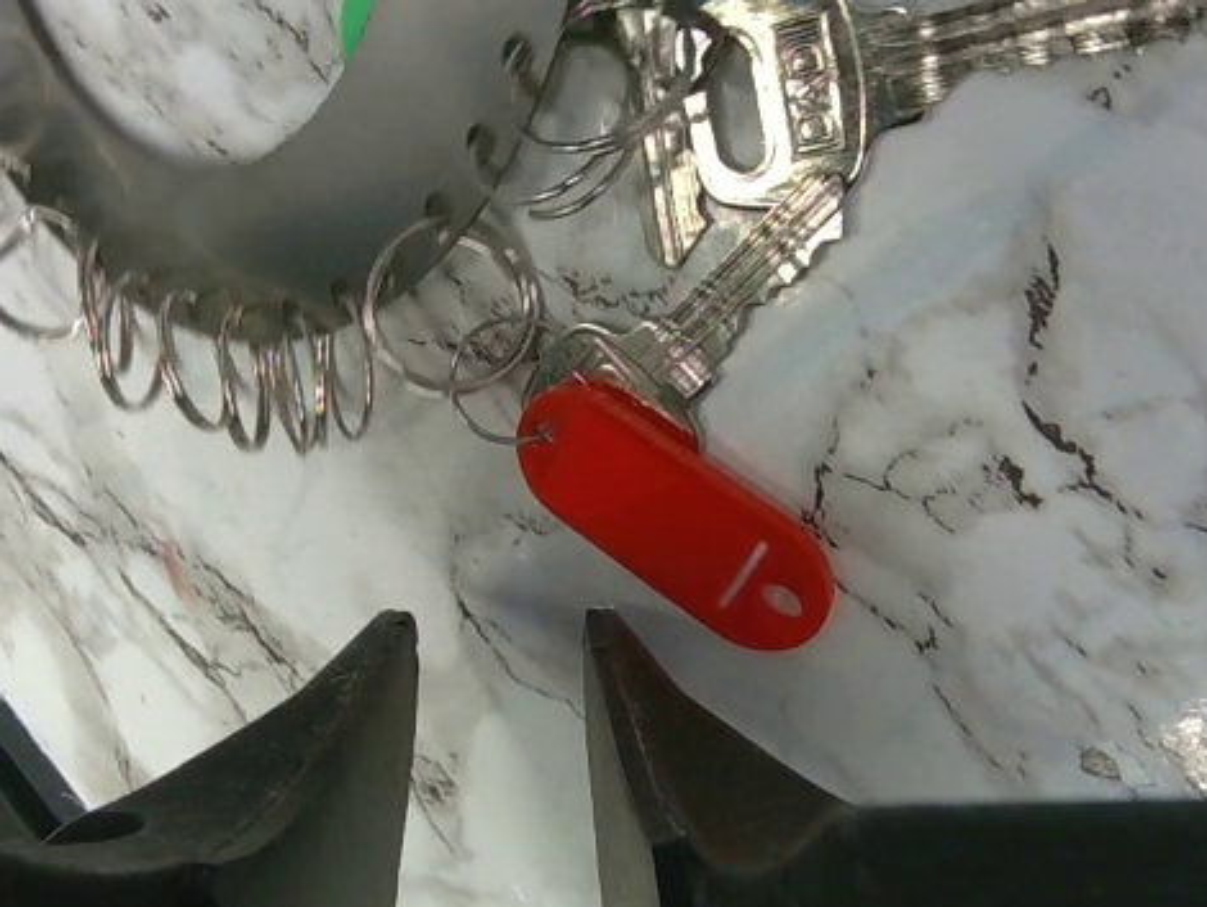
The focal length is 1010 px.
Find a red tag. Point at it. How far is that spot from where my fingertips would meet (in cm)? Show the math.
Where the fingertips would meet: at (497, 632), depth ≈ 14.9 cm
Red tag: at (609, 461), depth ≈ 13.5 cm
Ahead = object depth - fingertip depth = 13.5 - 14.9 = -1.4 cm
Right of the fingertips ≈ 1.6 cm
Down from the fingertips ≈ -2.5 cm
Total distance = √(ahead² + right² + down²) = √((-1.4)² + 1.6² + (-2.5)²) = 3.3 cm
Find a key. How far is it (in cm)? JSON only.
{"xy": [843, 70], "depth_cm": 10.9}
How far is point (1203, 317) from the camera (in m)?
0.101
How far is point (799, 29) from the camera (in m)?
0.110
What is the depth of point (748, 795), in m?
0.079
